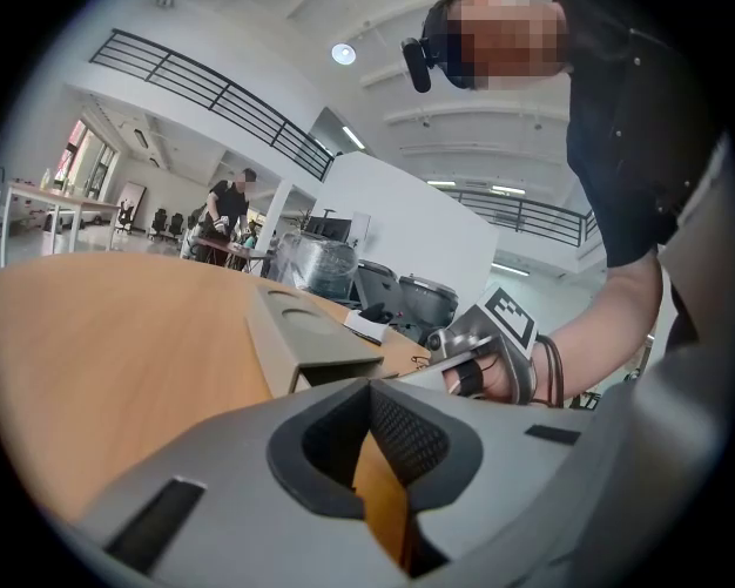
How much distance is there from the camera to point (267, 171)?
12.439 ft

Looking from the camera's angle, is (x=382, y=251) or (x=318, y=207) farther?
(x=318, y=207)

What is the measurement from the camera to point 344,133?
6090 millimetres

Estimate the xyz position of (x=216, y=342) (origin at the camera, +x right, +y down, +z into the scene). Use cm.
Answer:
(-25.3, 8.4, 24.1)

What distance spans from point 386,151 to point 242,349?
344.33 inches

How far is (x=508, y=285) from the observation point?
474.2cm

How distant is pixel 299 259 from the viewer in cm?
153.1

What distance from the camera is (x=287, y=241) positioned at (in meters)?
1.660

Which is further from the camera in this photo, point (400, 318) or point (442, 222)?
point (442, 222)

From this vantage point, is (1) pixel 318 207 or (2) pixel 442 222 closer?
(2) pixel 442 222

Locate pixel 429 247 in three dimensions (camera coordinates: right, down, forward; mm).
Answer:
(1089, -826, 2957)

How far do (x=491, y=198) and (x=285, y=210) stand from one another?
922.9 cm

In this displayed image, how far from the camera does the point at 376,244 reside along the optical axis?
11.771ft

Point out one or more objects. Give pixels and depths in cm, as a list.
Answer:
- box (303,337): 22.2 cm

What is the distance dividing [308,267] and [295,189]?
4.577 metres

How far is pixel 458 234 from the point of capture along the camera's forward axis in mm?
2692

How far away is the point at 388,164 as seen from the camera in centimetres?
365.9

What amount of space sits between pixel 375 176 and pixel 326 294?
3690mm
